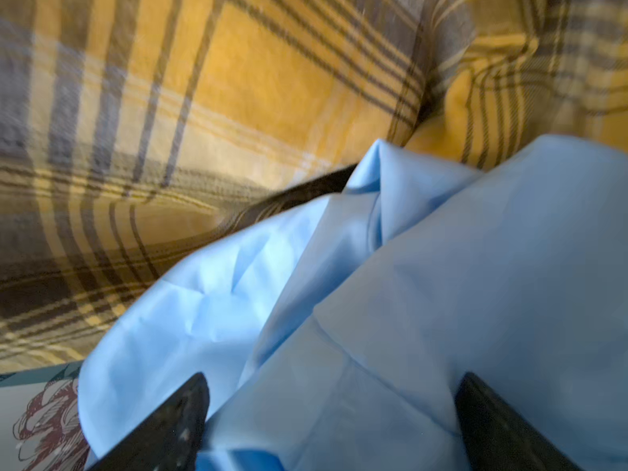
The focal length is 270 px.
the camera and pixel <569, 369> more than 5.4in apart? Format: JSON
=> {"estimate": false}
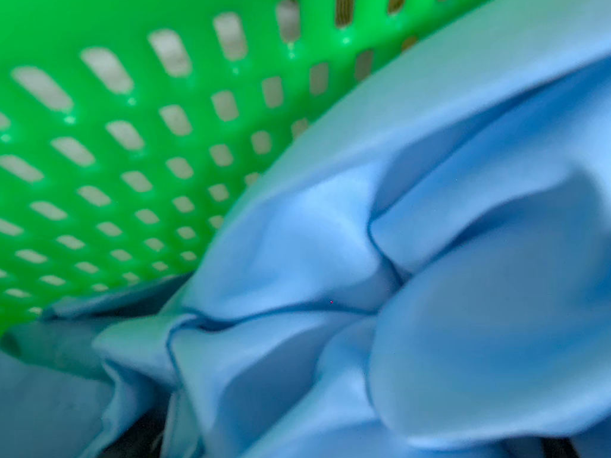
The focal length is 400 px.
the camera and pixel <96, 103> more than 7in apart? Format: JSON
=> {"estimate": false}
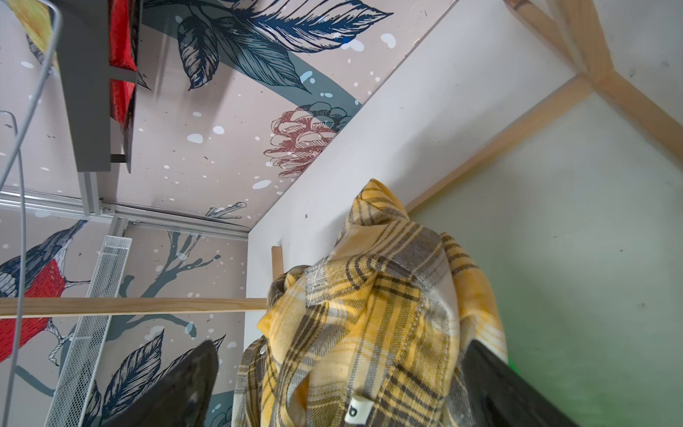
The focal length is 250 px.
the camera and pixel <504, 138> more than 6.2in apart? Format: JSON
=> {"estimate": true}
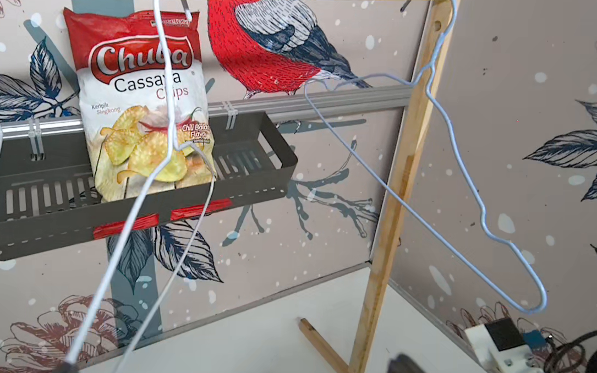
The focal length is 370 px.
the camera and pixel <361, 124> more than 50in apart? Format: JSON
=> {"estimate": false}
